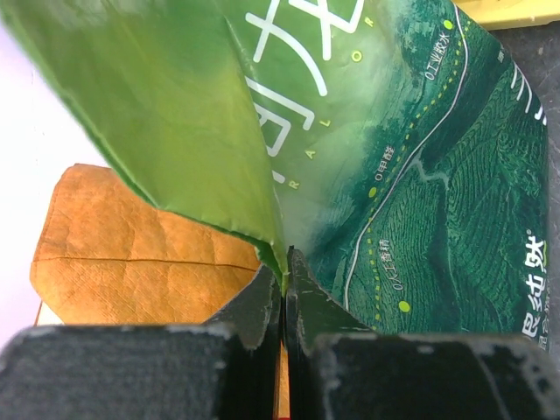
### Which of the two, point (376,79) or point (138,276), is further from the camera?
Point (138,276)

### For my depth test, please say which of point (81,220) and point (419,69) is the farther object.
Point (81,220)

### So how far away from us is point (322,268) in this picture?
Roughly 163 millimeters

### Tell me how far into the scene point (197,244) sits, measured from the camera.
Roughly 310 millimeters

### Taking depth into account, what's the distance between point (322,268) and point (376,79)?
Roughly 82 millimeters

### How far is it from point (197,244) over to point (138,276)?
Roughly 53 millimeters

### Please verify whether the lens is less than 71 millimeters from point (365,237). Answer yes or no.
No

